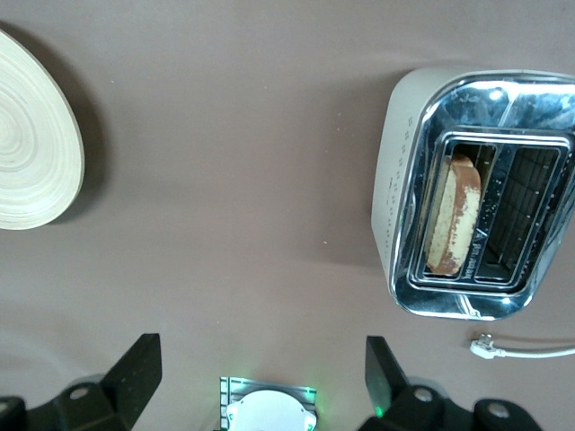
What's the depth to the toaster @ column 491, row 303?
1) 9.6cm 2) 18.6cm 3) 35.7cm
Answer: 3)
What distance is pixel column 114, row 74 from the camera at?
1) 33.1cm 2) 46.8cm 3) 66.1cm
Answer: 2)
Identify whichever of pixel column 277, row 38 and pixel column 184, row 298 lies farther from the camera.
1) pixel column 184, row 298 2) pixel column 277, row 38
Answer: 1)
